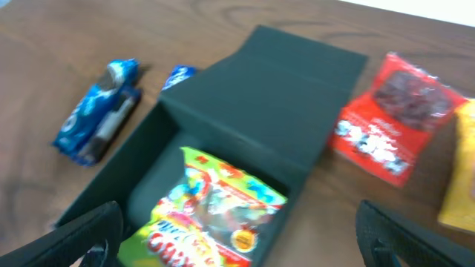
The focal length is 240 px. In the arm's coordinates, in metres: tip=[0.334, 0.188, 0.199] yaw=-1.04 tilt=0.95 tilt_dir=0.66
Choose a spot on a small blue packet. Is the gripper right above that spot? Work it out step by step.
Small blue packet: at (96, 104)
Spot straight below the gripper: (266, 249)
Error right in the image ≈ -0.251 m
Error up in the image ≈ 0.202 m
Image right, in the arm's axes = (cos(yaw), sin(yaw)) = (cos(-1.04), sin(-1.04)) = (0.506, -0.862)
Image up, in the arm's axes = (-sin(yaw), cos(yaw)) = (0.862, 0.506)
Move = error right · image right + error up · image up = -0.251 · (0.506, -0.862) + 0.202 · (0.862, 0.506) = (0.047, 0.319) m
Goal = tip + move = (0.334, 0.188) + (0.047, 0.319) = (0.381, 0.507) m
Length of the move = √(0.047² + 0.319²) = 0.322 m
Lined up (within 0.02 m)? 0.322 ≥ 0.02, so no
